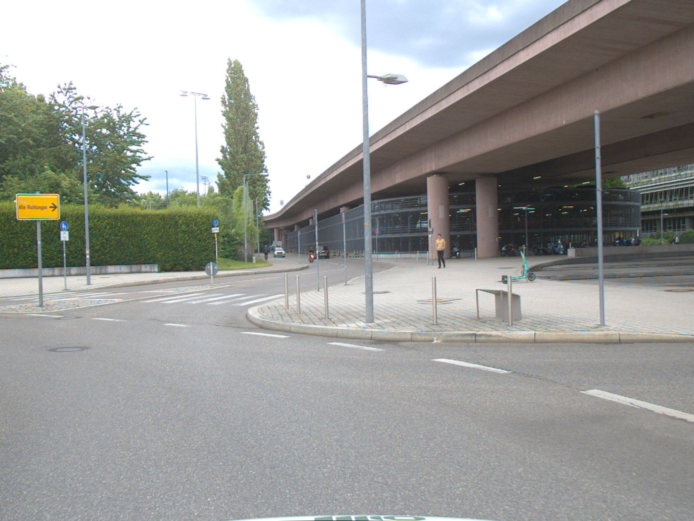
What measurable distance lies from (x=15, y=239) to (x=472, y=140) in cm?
3334

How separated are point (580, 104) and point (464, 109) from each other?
10.8 m

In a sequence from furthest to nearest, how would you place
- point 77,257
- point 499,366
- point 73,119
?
1. point 73,119
2. point 77,257
3. point 499,366

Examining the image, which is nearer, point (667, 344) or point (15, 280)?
point (667, 344)

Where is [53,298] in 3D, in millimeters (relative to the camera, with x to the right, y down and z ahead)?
(-11613, 1440, 27468)

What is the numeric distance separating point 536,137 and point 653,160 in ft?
67.8

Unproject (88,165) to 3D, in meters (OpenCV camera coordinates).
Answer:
(-16.97, -5.96, 45.59)

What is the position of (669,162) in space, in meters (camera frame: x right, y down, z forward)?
(28.04, -8.11, 61.47)

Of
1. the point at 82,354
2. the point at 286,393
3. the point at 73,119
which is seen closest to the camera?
the point at 286,393

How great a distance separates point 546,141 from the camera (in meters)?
46.7

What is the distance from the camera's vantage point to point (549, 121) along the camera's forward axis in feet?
140

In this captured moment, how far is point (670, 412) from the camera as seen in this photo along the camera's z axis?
6.75m

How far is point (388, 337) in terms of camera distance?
521 inches

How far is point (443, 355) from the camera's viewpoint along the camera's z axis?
1097cm

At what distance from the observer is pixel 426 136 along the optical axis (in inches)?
2366

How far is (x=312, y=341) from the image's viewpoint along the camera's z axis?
524 inches

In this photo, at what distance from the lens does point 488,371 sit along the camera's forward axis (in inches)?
359

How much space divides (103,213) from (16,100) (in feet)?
34.8

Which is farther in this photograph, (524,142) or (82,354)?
(524,142)

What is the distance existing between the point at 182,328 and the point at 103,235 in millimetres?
28664

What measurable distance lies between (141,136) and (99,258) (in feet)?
34.8

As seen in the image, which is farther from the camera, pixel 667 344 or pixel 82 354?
pixel 82 354

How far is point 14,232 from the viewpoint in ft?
130
